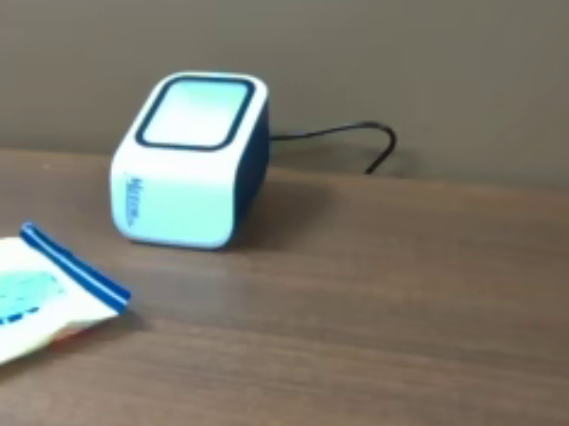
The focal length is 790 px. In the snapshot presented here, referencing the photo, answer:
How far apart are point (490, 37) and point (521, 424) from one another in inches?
12.23

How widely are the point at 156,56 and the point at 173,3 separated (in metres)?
0.05

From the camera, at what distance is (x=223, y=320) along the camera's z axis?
1.490ft

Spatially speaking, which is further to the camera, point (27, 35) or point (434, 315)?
point (27, 35)

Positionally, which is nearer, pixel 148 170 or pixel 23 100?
pixel 148 170

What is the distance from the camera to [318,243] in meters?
0.53

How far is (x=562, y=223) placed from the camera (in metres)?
0.54

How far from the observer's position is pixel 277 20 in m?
0.61

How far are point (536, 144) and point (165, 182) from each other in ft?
0.93

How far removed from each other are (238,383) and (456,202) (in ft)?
0.83

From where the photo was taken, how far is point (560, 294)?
46.4 centimetres

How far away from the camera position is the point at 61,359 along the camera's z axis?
1.404 feet

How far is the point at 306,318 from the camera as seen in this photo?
45.3 centimetres

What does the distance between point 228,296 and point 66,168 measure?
261mm

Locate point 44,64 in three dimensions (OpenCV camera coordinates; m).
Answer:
(-0.206, -0.129, 0.686)

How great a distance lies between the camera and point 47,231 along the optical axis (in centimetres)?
56.7

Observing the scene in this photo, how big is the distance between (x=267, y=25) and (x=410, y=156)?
6.04 inches

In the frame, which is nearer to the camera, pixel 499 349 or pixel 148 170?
pixel 499 349

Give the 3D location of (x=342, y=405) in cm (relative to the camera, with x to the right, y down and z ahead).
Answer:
(2.9, 9.4, 38.4)

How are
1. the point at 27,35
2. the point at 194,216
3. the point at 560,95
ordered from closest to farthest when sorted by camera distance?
the point at 194,216
the point at 560,95
the point at 27,35

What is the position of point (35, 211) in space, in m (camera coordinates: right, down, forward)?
(-0.186, -0.001, 0.597)

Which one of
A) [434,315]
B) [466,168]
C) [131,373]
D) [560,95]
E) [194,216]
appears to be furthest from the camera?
[466,168]

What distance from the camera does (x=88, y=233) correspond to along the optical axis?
56.0 cm
